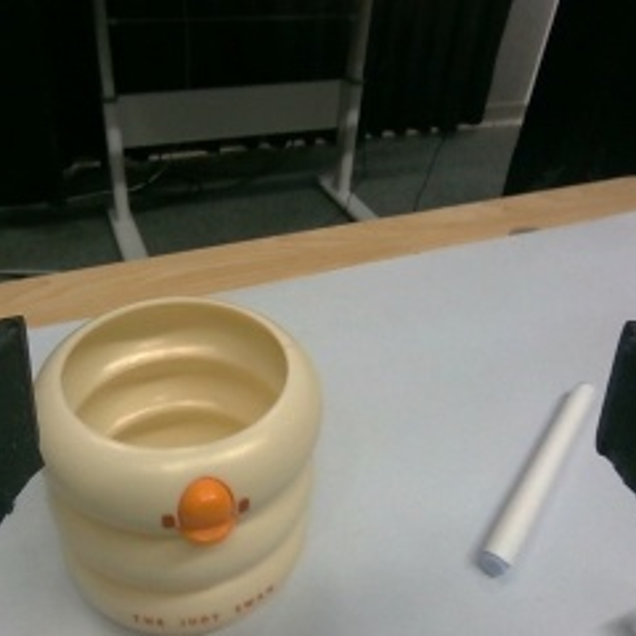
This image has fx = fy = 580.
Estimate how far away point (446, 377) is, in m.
0.348
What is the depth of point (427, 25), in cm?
217.8
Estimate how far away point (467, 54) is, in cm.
233.0
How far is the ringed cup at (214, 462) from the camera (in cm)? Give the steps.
Actual span ≈ 8.5 cm
Endpoints: (49, 481), (313, 451)
Span in pixels = √((313 − 49)² + (481 − 451)²) = 266 px
Distance = focal length × actual span / span in pixels = 580 × 8.5 / 266 = 18.5 cm
